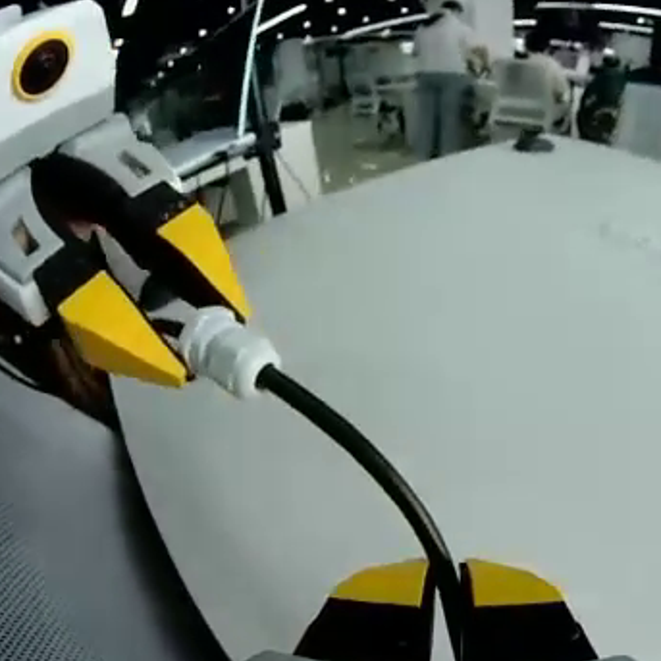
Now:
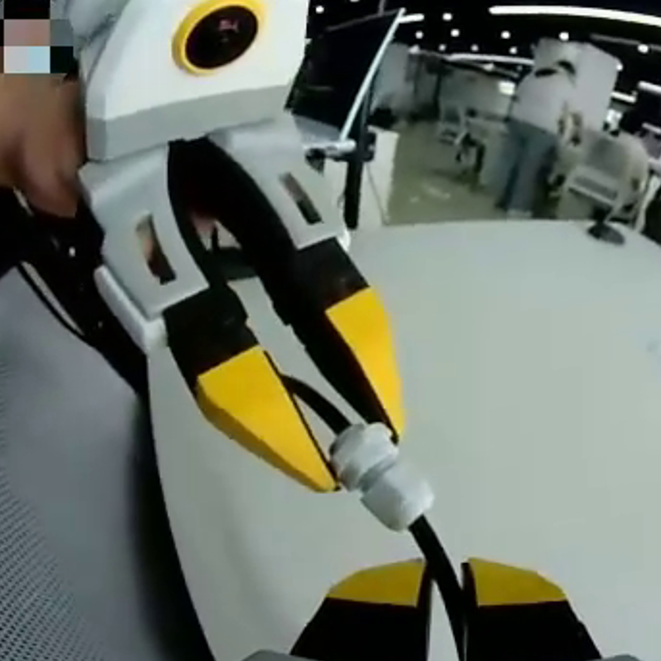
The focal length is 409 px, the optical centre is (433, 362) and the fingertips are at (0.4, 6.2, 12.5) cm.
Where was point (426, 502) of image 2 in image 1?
[268, 356]
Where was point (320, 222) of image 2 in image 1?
[150, 174]
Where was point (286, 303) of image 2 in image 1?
[128, 240]
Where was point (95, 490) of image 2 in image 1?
[87, 524]
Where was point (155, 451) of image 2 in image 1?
[135, 474]
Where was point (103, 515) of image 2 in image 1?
[99, 545]
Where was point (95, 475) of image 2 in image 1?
[86, 507]
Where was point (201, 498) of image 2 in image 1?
[182, 500]
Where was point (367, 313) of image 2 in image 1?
[195, 224]
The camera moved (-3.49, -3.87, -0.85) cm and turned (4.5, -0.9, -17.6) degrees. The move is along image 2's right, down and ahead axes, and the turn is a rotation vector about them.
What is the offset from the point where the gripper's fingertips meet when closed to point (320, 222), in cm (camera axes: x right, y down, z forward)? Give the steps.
Same point in image 1: (150, 174)
Lens distortion: too large to triangulate
Estimated depth ≈ 13.1 cm
Right of the camera ≈ -3.9 cm
Down from the camera ≈ -4.8 cm
Offset = (right, down, depth) - fingertips = (-3.9, -4.8, 13.1) - (0.4, 6.2, 12.5) = (-4.3, -11.0, 0.6) cm
If I closed now, would that point be between the fingertips? no
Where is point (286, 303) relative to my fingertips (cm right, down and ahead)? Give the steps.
Same point in image 1: (128, 240)
Lens distortion: too large to triangulate
Estimated depth ≈ 13.2 cm
Right of the camera ≈ -5.0 cm
Down from the camera ≈ -2.0 cm
Offset = (right, down, depth) - fingertips = (-5.0, -2.0, 13.2) - (0.4, 6.2, 12.5) = (-5.4, -8.2, 0.7) cm
If I closed now, would that point be between the fingertips? no
